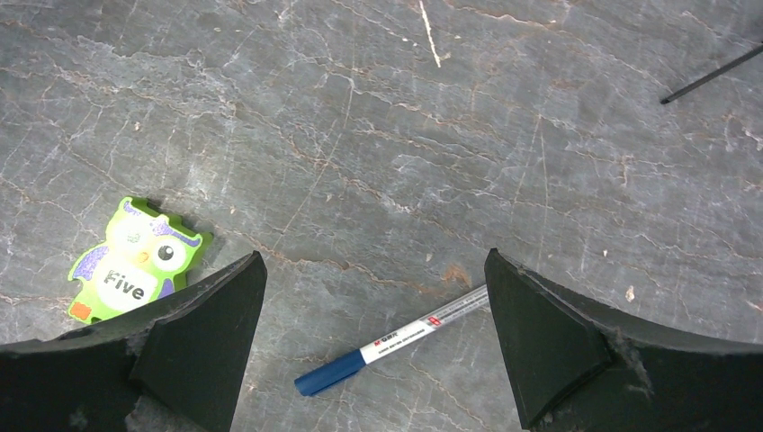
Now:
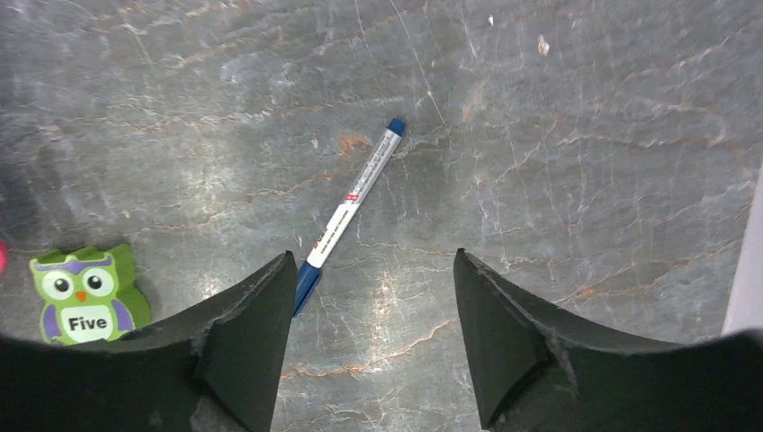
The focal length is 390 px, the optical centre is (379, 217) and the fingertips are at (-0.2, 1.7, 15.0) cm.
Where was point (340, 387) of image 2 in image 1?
out of view
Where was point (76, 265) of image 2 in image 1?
[162, 227]
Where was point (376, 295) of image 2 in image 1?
[392, 418]
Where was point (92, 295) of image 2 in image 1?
[153, 263]
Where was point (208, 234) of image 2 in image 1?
[288, 272]
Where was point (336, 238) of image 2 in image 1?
[398, 347]
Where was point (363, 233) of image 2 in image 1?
[418, 355]
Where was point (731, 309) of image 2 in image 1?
out of view
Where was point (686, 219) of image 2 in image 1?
out of view
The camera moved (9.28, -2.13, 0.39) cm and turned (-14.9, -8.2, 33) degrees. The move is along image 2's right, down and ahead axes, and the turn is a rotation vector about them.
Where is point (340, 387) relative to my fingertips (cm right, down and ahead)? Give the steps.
Same point in image 1: out of view, so can't triangulate
Estimated depth ≈ 26.2 cm
Right of the camera = (x − centre x) × depth / focal length = (340 − 379) × 26.2 / 390 = -2.6 cm
Down from the camera = (y − centre y) × depth / focal length = (387 − 217) × 26.2 / 390 = 11.4 cm
From the fingertips = (right, down, depth) − fingertips = (-2.6, 11.4, 26.2) − (-0.2, 1.7, 15.0) = (-2.4, 9.7, 11.2) cm
Between the fingers? no
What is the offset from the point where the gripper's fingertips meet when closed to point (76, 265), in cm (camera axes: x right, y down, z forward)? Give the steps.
Same point in image 1: (162, 227)
Lens distortion: small
Without the rotation = (162, 227) rotated by (14.9, 8.2, -33) degrees = (239, 227)
Shift in x = 239 − 76 = 163 px
Pixels from centre = 239 − 379 = -140 px
Depth = (focal length × move right − pixels from centre × move ahead) / shift = (390 × 9.28 − (-140) × 0.39) / 163 = (3619.2 − (-54.6)) / 163 = 3673.8 / 163 = 22.5 cm
Right of the camera ≈ -17.7 cm
Down from the camera ≈ 2.8 cm
From the fingertips = (right, down, depth) − fingertips = (-17.7, 2.8, 22.5) − (-0.2, 1.7, 15.0) = (-17.5, 1.1, 7.5) cm
Between the fingers? no
